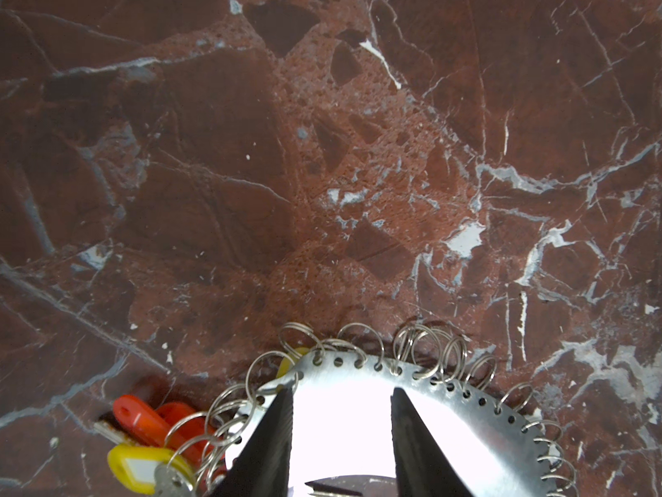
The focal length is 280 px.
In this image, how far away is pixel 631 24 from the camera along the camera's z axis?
0.471 ft

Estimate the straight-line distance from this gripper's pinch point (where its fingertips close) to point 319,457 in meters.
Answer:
0.054

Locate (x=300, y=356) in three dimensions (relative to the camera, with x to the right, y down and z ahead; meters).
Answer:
(-0.014, 0.047, 0.131)

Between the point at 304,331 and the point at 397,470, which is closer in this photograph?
the point at 397,470

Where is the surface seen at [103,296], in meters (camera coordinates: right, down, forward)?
(-0.101, 0.020, 0.127)

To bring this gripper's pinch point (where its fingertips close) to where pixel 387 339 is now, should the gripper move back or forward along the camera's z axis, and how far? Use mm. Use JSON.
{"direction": "forward", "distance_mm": 45}

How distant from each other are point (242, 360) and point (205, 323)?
0.079 ft

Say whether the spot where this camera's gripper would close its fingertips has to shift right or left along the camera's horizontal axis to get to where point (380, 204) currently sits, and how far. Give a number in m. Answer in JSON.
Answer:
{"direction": "right", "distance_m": 0.022}

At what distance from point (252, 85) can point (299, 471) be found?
6.57 inches

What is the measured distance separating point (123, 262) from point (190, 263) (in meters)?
0.028

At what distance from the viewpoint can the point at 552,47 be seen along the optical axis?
0.140 meters

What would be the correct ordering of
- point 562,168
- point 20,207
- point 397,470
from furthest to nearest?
point 562,168 → point 20,207 → point 397,470

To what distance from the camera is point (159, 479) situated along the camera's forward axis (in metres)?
0.116

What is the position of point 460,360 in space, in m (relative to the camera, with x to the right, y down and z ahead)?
(0.067, 0.054, 0.141)

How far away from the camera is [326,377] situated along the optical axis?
128mm

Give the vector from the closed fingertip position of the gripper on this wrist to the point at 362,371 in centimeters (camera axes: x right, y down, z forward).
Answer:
(1.2, 0.3, 3.5)

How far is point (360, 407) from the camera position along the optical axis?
0.130 meters

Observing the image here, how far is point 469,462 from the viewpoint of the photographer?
0.455 feet

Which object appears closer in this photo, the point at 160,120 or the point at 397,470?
the point at 397,470

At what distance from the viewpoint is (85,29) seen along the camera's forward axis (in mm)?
122

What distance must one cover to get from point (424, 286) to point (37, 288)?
0.573 ft

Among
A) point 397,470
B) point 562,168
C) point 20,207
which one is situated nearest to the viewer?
point 397,470

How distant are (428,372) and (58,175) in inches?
7.23

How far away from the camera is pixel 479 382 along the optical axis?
145 mm

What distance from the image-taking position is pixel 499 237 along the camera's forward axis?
0.142 m

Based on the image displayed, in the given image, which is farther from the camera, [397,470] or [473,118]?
[473,118]

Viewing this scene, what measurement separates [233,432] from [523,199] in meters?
0.176
